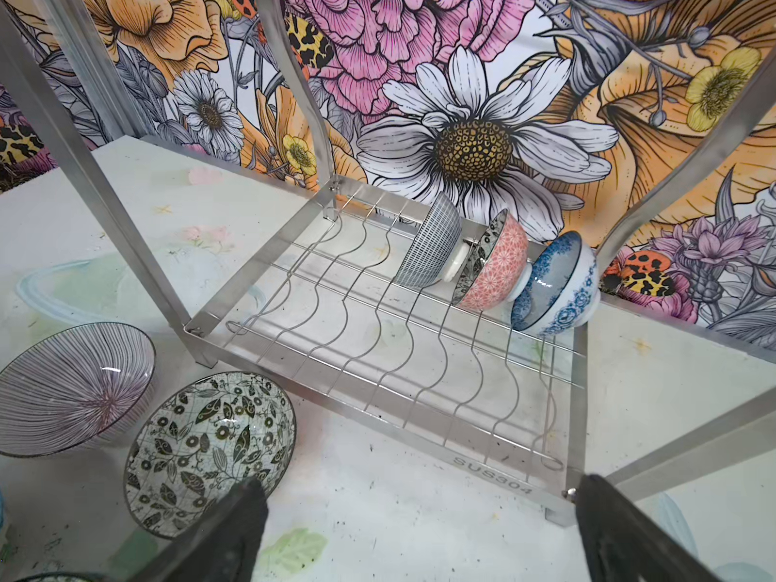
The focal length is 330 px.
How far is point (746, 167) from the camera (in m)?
0.349
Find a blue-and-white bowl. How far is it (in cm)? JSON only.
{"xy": [558, 299], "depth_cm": 30.8}
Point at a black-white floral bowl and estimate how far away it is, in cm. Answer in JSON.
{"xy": [218, 435], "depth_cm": 29.7}
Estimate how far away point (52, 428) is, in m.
0.278
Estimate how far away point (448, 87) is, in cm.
39.5
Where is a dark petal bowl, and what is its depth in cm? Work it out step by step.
Position in the image: (67, 396)
Edge pixels: (57, 333), (76, 450)
Span in the image = sqrt((76 - 57)**2 + (450 - 333)**2) = 119 px
Real span ~ 9.9 cm
Distance = focal length * real span / span in the image = 330 * 9.9 / 119 = 27.5 cm
